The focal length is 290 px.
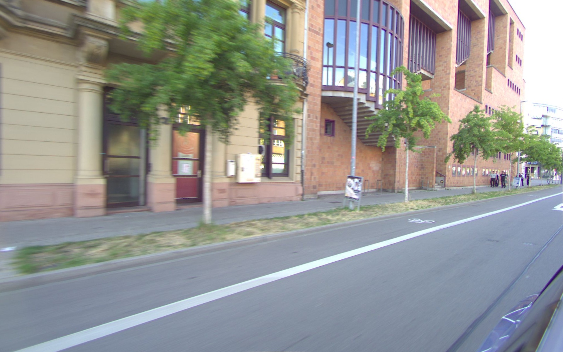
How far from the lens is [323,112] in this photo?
50.9 ft

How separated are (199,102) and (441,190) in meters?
20.8

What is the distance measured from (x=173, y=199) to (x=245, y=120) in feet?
12.5

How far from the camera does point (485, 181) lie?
3053 cm

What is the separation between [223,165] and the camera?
1023 centimetres

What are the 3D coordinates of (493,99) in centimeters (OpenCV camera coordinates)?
(2324, -759, 3133)

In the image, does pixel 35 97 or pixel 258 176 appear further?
pixel 258 176

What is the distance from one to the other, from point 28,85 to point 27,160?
1.72 metres

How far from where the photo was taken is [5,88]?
6660 mm

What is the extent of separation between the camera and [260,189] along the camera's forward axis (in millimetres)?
11423

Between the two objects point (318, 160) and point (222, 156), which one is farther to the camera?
point (318, 160)

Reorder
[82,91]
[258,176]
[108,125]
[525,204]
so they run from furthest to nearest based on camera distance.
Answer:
[525,204] → [258,176] → [108,125] → [82,91]

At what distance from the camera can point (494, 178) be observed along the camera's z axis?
30.9 meters

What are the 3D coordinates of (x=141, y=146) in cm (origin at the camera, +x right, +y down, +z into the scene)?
(-420, -79, 898)

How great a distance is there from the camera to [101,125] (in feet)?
27.2

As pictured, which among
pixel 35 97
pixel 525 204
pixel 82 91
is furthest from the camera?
pixel 525 204

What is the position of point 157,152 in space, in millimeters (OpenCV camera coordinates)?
(-3629, -589, 8794)

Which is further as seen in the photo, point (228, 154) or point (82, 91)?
point (228, 154)

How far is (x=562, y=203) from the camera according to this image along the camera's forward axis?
15.4 m

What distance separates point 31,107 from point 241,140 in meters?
5.97

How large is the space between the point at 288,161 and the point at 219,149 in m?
3.77

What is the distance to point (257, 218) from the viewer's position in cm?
824

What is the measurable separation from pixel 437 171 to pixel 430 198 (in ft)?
28.3
